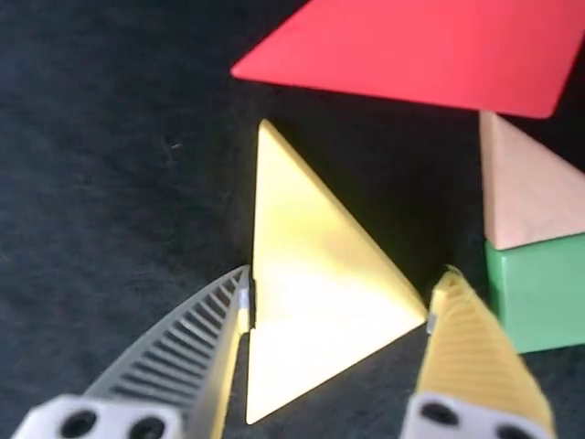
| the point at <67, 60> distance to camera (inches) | 4.2 |
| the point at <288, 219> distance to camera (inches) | 4.5 |
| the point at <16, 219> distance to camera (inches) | 5.0 |
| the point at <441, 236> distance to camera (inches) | 4.9 |
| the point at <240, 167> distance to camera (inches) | 4.7 |
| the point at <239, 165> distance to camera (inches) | 4.7 |
